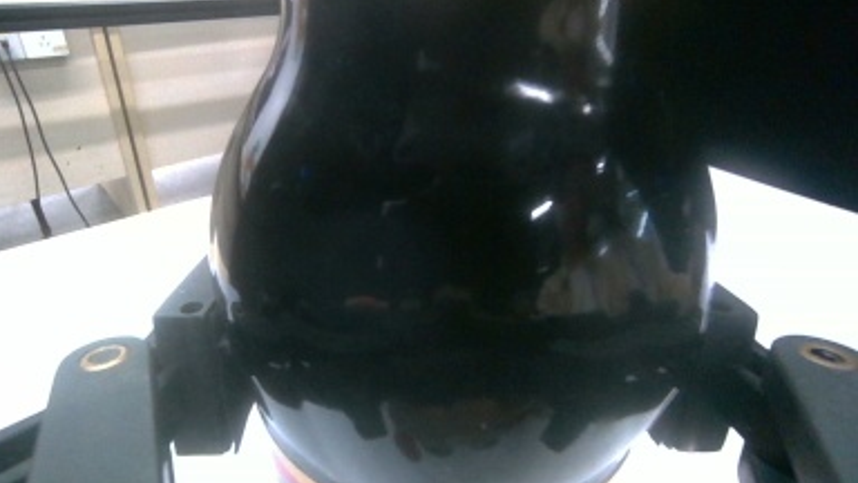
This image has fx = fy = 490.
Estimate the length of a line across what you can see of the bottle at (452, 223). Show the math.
True size: about 7.0 cm
Opposite edges: (213, 223), (713, 223)
Size in pixels = 713 - 213 = 500 px
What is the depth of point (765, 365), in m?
0.07
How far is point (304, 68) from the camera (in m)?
0.06
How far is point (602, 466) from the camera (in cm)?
7.0
